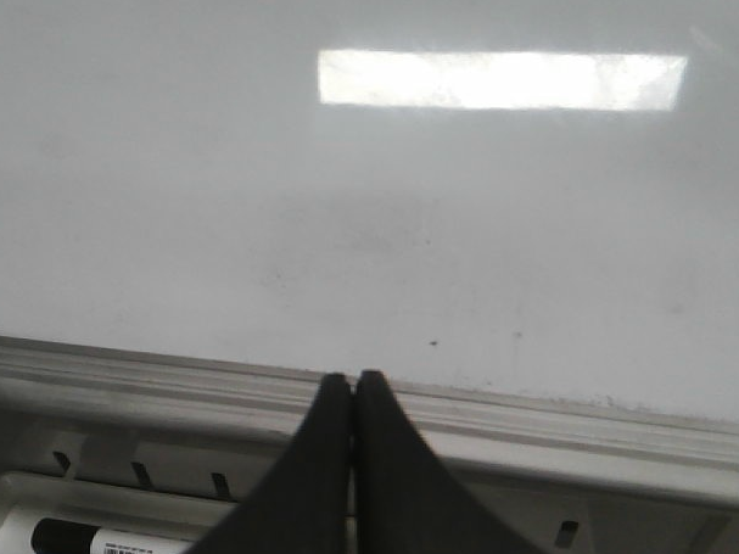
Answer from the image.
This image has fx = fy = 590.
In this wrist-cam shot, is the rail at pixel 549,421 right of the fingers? Yes
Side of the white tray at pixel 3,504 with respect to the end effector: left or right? Left
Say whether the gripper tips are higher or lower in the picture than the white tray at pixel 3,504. Higher
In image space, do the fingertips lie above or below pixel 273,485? Above
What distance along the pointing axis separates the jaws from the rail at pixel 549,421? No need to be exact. 7 centimeters
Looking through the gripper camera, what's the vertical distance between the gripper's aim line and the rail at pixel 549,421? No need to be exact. Down: 5 centimeters
